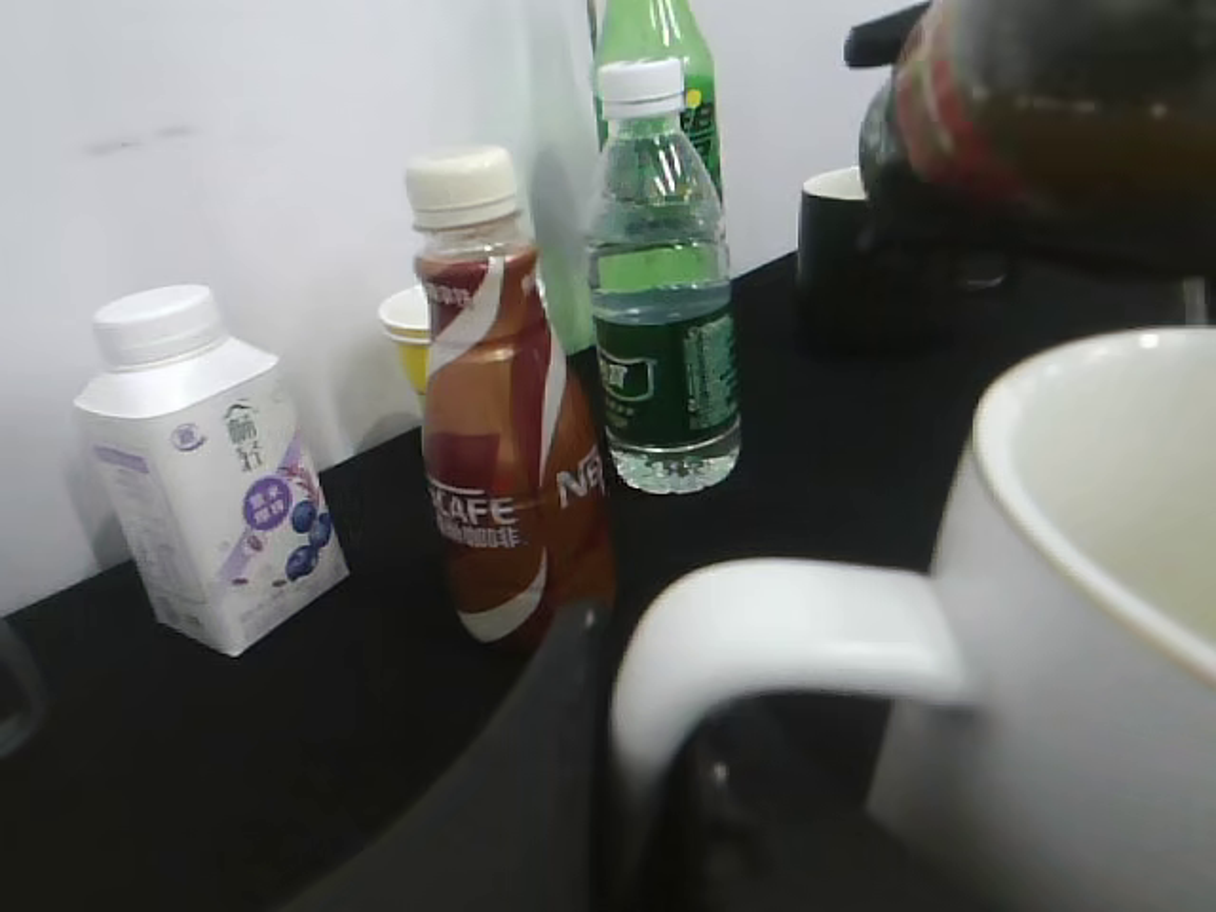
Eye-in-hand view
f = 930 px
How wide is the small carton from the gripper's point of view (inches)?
3
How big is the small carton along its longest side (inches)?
5
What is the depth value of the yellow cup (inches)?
15
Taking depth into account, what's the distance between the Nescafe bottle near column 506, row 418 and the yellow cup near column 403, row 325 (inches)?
5
